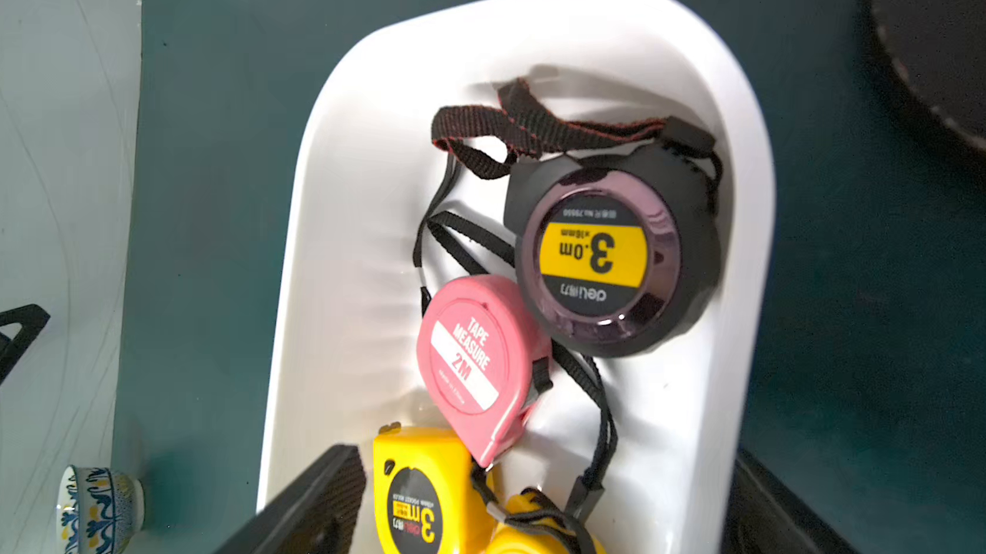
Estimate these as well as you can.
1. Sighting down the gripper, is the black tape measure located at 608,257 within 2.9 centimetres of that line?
nope
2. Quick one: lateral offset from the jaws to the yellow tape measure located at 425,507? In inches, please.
left: 1.7 inches
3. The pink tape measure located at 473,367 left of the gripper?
yep
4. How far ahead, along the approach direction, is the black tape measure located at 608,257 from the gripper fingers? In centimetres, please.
3.8 centimetres
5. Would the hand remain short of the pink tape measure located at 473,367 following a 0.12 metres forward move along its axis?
nope
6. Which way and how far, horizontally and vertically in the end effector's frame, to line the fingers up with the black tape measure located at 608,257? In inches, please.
right: 0.8 inches, then up: 1.4 inches
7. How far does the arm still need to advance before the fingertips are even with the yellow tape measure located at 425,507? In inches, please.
1.5 inches
